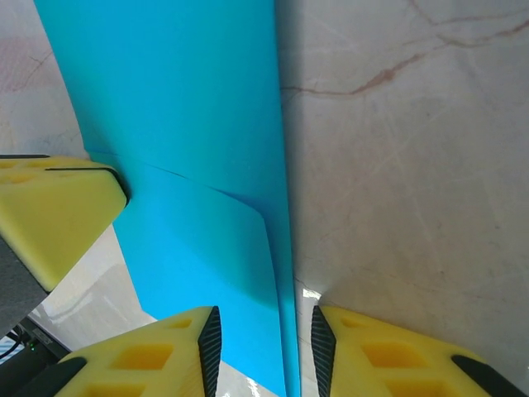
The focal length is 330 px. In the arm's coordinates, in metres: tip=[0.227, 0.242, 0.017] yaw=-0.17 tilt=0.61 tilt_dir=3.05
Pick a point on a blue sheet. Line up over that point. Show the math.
Blue sheet: pixel (171, 80)
Going straight down, the gripper lands at: (280, 304)
Offset right in the picture ≈ -0.034 m
Offset up in the picture ≈ 0.062 m
Picture right, in the arm's axes = (cos(yaw), sin(yaw)) = (cos(-0.17), sin(-0.17)) = (0.986, -0.169)
Picture up, in the arm's axes = (-sin(yaw), cos(yaw)) = (0.169, 0.986)
Move = offset right × picture right + offset up × picture up = -0.034 × (0.986, -0.169) + 0.062 × (0.169, 0.986) = (-0.023, 0.067) m
Goal = tip + move = (0.227, 0.242) + (-0.023, 0.067) = (0.204, 0.309) m
Length of the move = √((-0.023)² + 0.067²) = 0.071 m
Lined up to begin with (within 0.02 m)? 0.071 ≥ 0.02, so no
